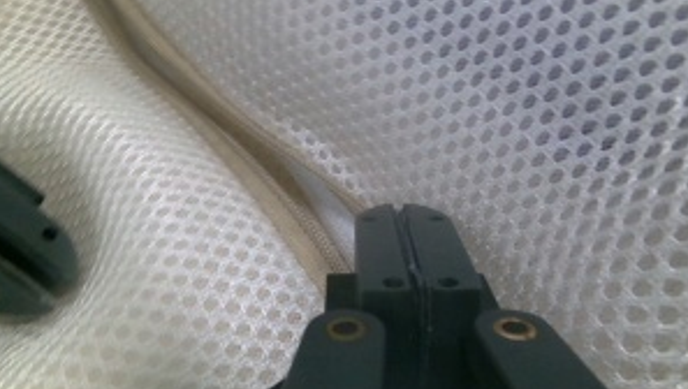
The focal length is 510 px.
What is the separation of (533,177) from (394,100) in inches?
1.44

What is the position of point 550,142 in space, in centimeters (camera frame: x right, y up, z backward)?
(3.6, 0.9, -8.8)

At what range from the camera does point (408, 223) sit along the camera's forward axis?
0.304 ft

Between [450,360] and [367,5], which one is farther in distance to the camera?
[367,5]

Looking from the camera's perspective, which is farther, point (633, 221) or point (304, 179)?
point (304, 179)

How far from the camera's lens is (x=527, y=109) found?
4.15 inches

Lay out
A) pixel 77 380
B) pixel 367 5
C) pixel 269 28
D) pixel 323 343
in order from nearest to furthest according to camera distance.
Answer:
pixel 323 343, pixel 77 380, pixel 367 5, pixel 269 28

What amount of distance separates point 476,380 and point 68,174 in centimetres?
11.6

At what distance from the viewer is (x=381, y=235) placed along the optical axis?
0.294 feet

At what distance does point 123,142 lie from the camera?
0.452 feet

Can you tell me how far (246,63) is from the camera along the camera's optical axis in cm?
13.6

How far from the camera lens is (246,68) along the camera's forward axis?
0.448ft

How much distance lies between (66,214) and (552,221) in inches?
4.60

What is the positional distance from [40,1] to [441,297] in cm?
16.9

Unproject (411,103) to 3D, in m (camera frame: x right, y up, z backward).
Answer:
(0.016, 0.021, -0.117)

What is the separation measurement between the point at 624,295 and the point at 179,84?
0.129m

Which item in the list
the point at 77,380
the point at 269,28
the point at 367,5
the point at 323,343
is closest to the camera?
the point at 323,343

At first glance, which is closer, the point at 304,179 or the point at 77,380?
the point at 77,380

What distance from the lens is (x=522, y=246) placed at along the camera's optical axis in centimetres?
8.9

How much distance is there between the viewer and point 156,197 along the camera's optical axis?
0.382ft

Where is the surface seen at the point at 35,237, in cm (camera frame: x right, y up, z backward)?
(-6.8, -1.0, -11.2)

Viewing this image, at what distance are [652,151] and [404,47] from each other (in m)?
0.058

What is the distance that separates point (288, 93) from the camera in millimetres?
125
